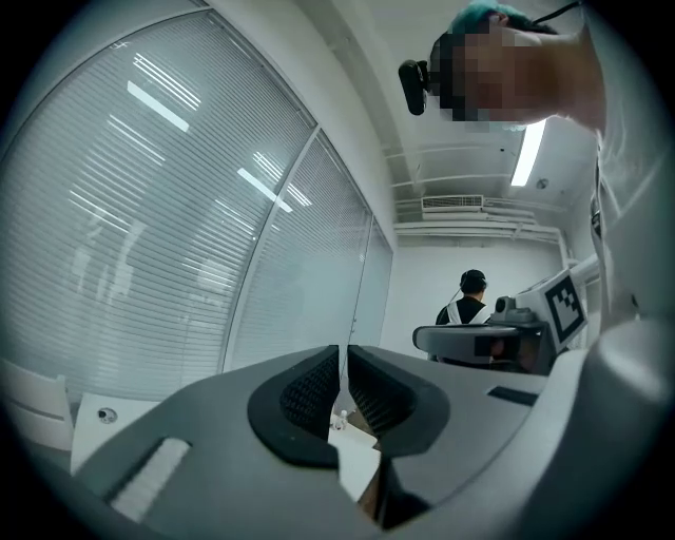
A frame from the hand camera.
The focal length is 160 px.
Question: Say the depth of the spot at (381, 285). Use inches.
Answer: Around 81 inches.

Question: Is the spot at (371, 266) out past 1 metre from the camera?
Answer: Yes.

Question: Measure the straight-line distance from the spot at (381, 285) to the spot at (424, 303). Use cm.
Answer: I get 76 centimetres.

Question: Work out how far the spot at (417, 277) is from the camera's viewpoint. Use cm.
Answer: 234 centimetres or so.

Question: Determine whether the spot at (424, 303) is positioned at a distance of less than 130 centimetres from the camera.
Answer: No.

